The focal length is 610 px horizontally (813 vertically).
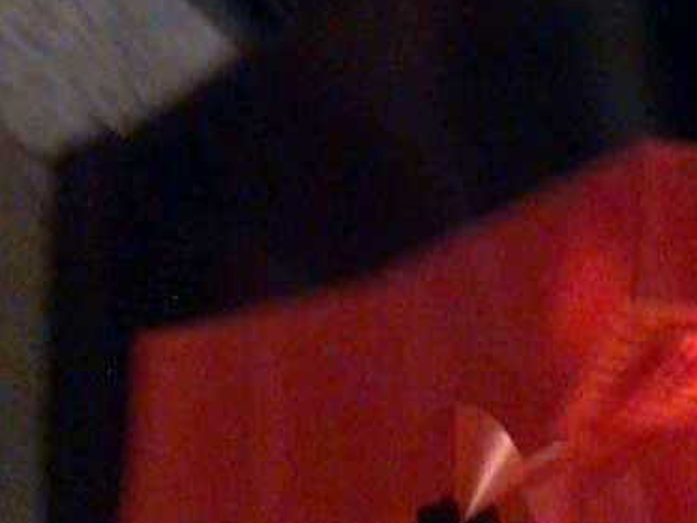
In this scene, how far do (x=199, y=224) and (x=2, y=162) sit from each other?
0.687 feet

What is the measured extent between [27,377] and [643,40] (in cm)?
58.0

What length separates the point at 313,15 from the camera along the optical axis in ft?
1.885

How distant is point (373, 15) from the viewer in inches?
21.29

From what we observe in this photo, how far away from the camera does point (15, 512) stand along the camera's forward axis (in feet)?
1.869

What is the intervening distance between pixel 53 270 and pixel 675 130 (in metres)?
0.584

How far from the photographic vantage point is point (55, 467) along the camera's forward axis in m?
0.594

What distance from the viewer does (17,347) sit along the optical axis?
0.614 meters

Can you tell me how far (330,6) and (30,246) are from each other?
35.0 centimetres

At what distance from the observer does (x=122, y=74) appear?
817mm

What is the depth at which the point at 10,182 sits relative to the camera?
0.652 meters

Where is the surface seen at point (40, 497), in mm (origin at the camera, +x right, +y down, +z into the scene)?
(-281, 164, 590)

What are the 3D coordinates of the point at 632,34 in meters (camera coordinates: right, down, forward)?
(0.196, -0.118, 0.406)

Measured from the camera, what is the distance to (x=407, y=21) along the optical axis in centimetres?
51.3

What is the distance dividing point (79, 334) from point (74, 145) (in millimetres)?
163

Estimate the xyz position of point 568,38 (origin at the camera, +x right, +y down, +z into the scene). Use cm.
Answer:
(15.6, -11.8, 42.2)

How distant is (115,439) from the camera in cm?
57.8
